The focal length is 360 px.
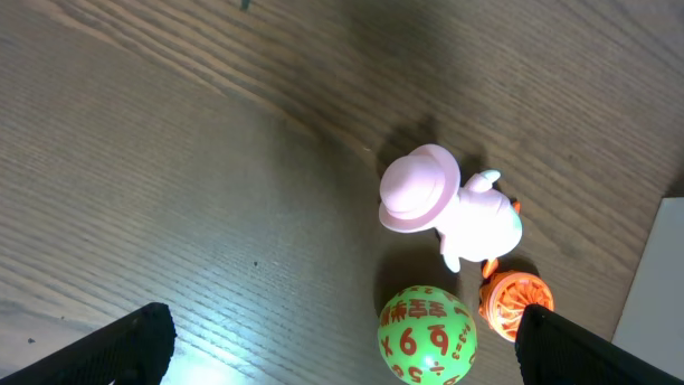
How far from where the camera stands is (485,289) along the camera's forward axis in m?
0.29

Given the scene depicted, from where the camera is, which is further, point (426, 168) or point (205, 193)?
point (205, 193)

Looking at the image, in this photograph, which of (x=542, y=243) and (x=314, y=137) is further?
(x=542, y=243)

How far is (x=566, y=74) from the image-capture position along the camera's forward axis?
0.31m

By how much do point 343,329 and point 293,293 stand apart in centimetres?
4.7

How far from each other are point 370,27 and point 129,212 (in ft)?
0.75

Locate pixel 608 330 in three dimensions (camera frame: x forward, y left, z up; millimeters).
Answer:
(309, -228, -118)

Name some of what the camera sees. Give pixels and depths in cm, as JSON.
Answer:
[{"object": "orange toy", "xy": [513, 301], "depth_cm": 27.0}, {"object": "green numbered ball", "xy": [427, 337], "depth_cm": 22.0}, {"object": "pink toy", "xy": [448, 206], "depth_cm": 22.9}]

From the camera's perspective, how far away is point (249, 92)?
27.1cm

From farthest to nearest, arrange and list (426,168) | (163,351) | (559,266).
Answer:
1. (559,266)
2. (426,168)
3. (163,351)

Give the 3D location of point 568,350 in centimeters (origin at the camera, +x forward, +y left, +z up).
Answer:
(7.1, -4.5, -3.1)

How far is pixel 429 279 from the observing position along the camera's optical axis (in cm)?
28.6

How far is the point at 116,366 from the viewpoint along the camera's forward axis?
7.6cm

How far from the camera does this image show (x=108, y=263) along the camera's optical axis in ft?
0.82

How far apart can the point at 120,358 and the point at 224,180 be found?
0.648 feet

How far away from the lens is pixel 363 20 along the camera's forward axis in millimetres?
286

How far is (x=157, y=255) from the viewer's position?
0.26m

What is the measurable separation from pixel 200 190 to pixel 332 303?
0.422ft
